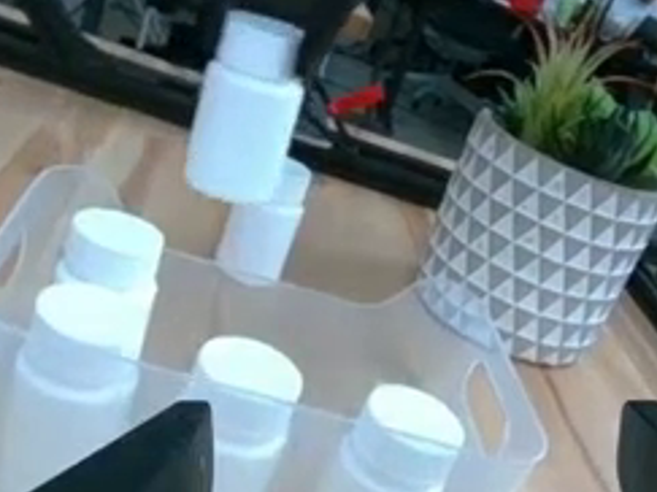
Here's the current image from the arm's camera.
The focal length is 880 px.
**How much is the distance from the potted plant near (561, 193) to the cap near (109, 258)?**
30.5 centimeters

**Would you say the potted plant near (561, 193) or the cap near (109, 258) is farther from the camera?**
The potted plant

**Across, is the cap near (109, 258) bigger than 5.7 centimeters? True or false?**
False

